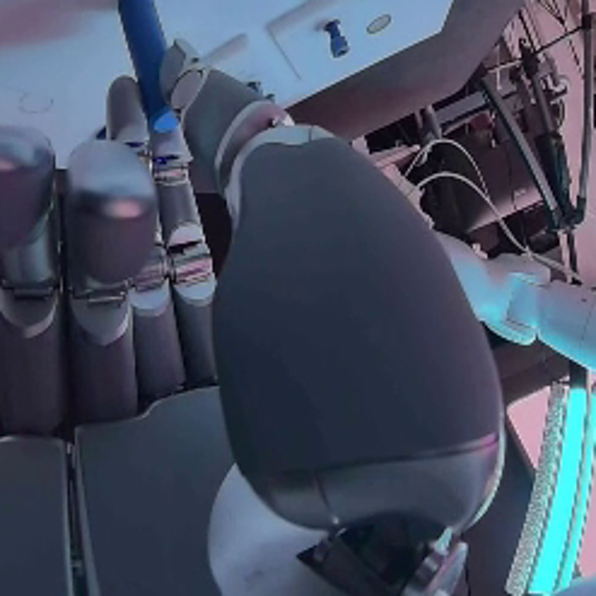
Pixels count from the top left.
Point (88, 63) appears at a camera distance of 13.7 centimetres.
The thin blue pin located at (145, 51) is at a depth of 9.3 centimetres.
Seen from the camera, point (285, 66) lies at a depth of 23.8 centimetres.
